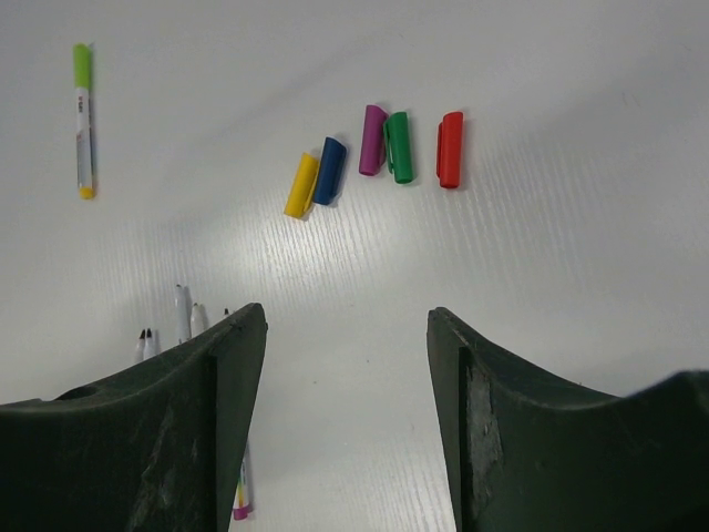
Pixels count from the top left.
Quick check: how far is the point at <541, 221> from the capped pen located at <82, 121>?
about 37.7 cm
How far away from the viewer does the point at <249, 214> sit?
about 30.0 cm
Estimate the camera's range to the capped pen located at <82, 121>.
about 37.0 cm
